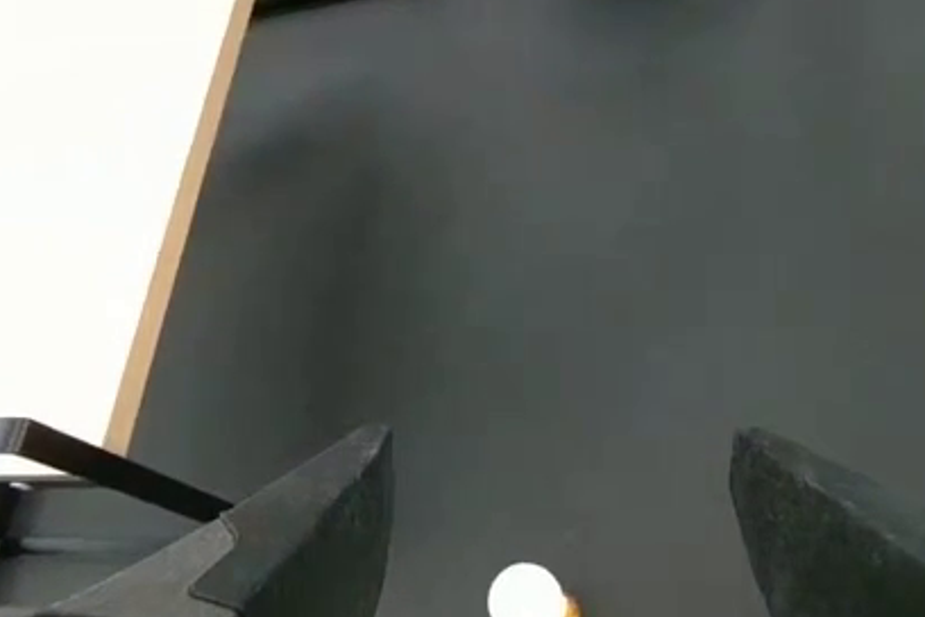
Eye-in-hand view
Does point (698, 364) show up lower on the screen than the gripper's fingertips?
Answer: No.
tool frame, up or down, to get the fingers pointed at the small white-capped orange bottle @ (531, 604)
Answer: Down.
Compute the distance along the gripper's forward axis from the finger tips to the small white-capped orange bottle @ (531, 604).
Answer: Approx. 0.120 meters.
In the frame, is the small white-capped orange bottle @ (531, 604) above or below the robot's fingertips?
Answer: Below.
